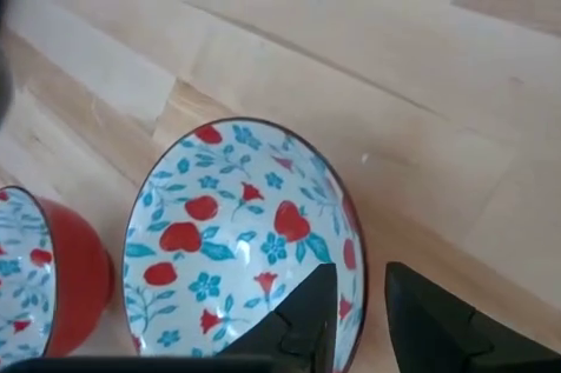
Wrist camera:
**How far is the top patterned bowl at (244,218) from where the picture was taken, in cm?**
18.7

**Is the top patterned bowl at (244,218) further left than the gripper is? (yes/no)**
Yes

